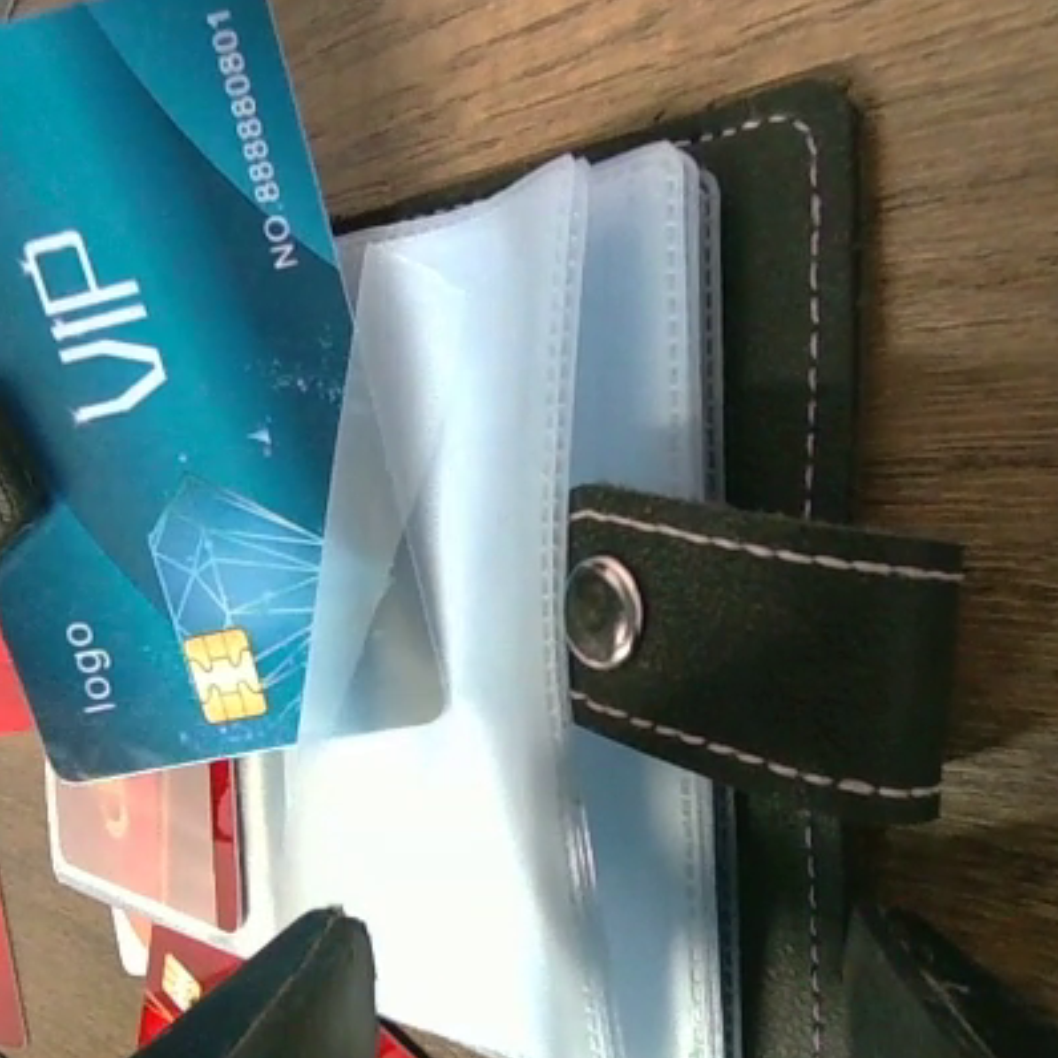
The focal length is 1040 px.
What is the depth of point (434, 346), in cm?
10.9
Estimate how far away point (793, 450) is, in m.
0.092
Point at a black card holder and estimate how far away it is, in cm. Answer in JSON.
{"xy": [777, 147], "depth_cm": 9.1}
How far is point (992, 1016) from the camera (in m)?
0.071
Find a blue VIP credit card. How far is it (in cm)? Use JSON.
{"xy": [75, 192], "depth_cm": 11.2}
